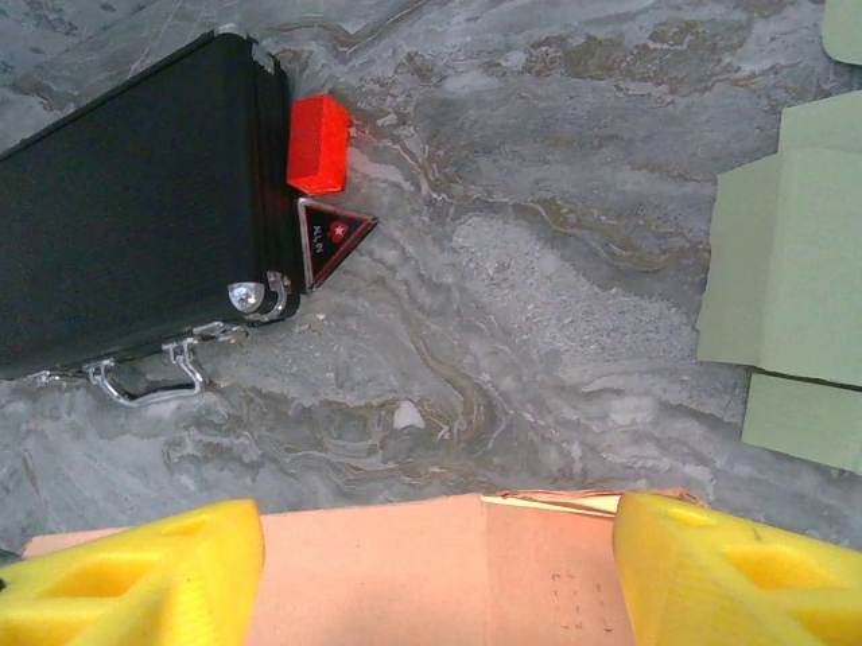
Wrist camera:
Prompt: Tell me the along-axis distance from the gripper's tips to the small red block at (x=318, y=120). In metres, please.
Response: 0.311

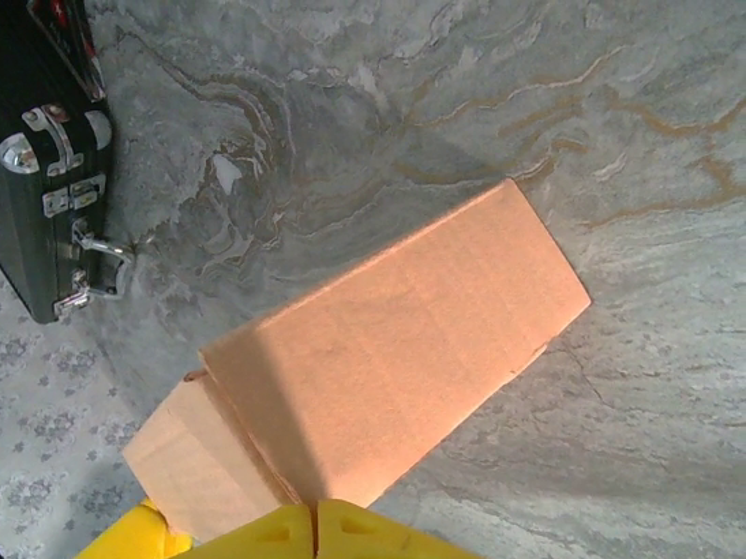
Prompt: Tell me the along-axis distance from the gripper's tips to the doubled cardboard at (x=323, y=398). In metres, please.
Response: 0.015

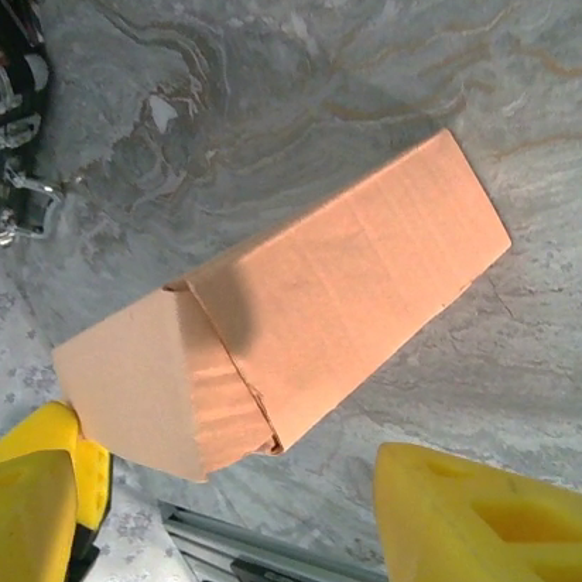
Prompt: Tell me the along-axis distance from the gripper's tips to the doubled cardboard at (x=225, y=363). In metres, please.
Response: 0.029

